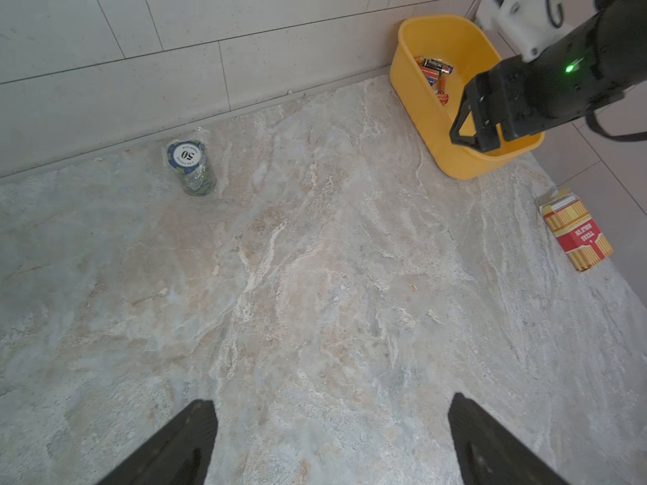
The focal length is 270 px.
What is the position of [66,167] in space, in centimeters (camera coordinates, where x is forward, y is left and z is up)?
(30.3, 27.0, 7.4)

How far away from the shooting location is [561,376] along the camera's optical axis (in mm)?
330

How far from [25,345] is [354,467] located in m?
0.31

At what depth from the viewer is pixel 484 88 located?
263 mm

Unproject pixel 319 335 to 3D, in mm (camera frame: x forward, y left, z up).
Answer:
(290, 4, -95)

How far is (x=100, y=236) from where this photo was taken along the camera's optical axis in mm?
286

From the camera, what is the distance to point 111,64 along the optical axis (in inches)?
11.82

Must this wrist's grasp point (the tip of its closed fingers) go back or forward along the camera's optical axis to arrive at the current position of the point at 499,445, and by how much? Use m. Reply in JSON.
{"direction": "back", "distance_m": 0.029}

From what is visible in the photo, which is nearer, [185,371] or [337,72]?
[185,371]

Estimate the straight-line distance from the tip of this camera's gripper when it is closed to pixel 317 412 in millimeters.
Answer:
201

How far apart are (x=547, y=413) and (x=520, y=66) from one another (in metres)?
0.36

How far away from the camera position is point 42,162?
0.985 ft

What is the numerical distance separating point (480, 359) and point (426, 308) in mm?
87

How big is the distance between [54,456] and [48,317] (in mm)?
108

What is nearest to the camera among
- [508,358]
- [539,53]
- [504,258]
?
[539,53]

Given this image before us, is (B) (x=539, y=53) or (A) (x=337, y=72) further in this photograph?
(A) (x=337, y=72)

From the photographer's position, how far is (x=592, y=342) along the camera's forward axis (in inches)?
14.05

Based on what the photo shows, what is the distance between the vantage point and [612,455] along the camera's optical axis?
0.31 metres

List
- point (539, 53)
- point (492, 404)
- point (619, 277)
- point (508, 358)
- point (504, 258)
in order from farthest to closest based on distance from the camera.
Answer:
1. point (619, 277)
2. point (504, 258)
3. point (508, 358)
4. point (492, 404)
5. point (539, 53)

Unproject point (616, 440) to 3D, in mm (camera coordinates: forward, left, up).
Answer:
(316, -372, -234)

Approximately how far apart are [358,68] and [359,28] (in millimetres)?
51

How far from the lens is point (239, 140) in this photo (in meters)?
0.35

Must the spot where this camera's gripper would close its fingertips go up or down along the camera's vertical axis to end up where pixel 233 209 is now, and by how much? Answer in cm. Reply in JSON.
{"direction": "up", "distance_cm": 8.8}

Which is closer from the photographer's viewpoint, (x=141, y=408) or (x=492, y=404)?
(x=141, y=408)

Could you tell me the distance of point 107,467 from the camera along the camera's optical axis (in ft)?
0.75

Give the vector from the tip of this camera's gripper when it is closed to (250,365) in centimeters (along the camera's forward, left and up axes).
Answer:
(17.6, 7.6, -6.1)

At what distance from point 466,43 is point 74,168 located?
56.9cm
